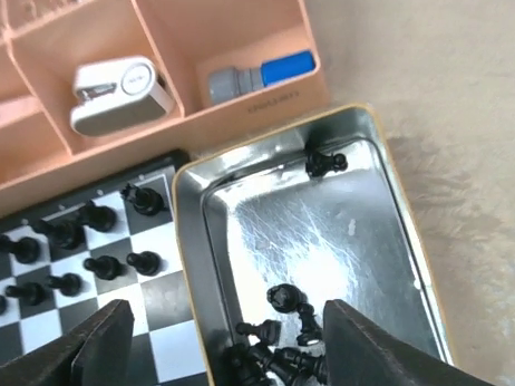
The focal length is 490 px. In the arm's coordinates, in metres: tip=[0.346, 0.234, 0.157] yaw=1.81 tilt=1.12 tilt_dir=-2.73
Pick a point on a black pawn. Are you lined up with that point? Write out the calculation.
Black pawn: pixel (103, 266)
Where the gripper would land if lowered straight down: (313, 330)
Error right in the picture ≈ -0.127 m
Error up in the picture ≈ 0.041 m
Picture right, in the arm's axes = (cos(yaw), sin(yaw)) = (cos(1.81), sin(1.81)) = (-0.237, 0.972)
Picture up, in the arm's axes = (-sin(yaw), cos(yaw)) = (-0.972, -0.237)
Move = error right * picture right + error up * picture up = -0.127 * (-0.237, 0.972) + 0.041 * (-0.972, -0.237) = (-0.010, -0.133) m
Goal = tip + move = (0.346, 0.234) + (-0.010, -0.133) = (0.336, 0.101) m
Distance to move = sqrt((-0.010)^2 + (-0.133)^2) = 0.133 m
Lined up (within 0.02 m)? 0.133 >= 0.02, so no
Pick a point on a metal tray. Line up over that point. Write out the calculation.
Metal tray: pixel (277, 227)
Where the gripper would land if lowered straight down: (313, 330)
Error right in the picture ≈ -0.020 m
Error up in the picture ≈ 0.062 m
Picture right, in the arm's axes = (cos(yaw), sin(yaw)) = (cos(1.81), sin(1.81)) = (-0.237, 0.972)
Picture up, in the arm's axes = (-sin(yaw), cos(yaw)) = (-0.972, -0.237)
Move = error right * picture right + error up * picture up = -0.020 * (-0.237, 0.972) + 0.062 * (-0.972, -0.237) = (-0.056, -0.034) m
Goal = tip + move = (0.346, 0.234) + (-0.056, -0.034) = (0.290, 0.200) m
Distance to move = sqrt((-0.056)^2 + (-0.034)^2) = 0.066 m
Lined up to begin with (within 0.02 m)? 0.066 >= 0.02, so no
